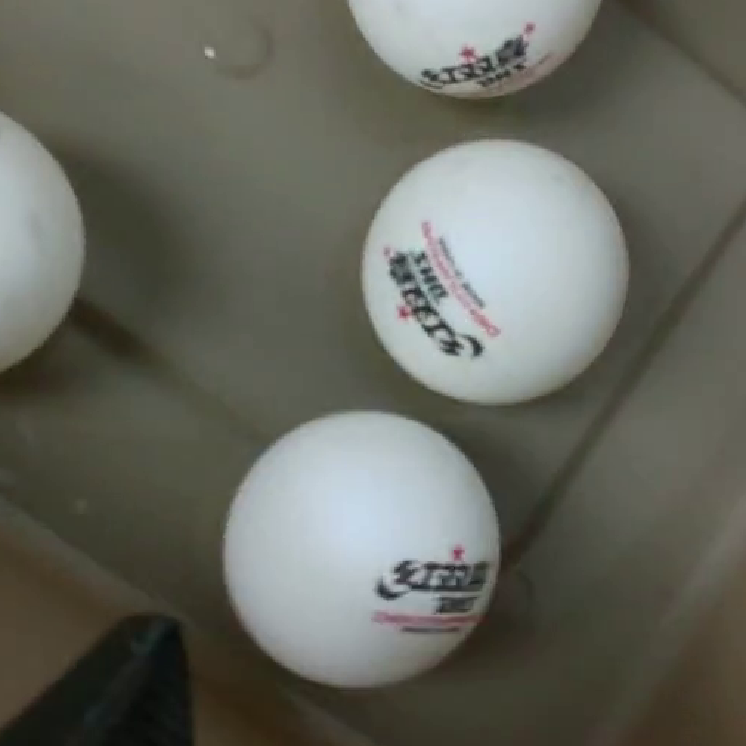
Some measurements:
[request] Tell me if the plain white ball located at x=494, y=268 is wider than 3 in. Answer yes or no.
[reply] no
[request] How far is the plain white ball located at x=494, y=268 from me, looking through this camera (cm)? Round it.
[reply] 18 cm
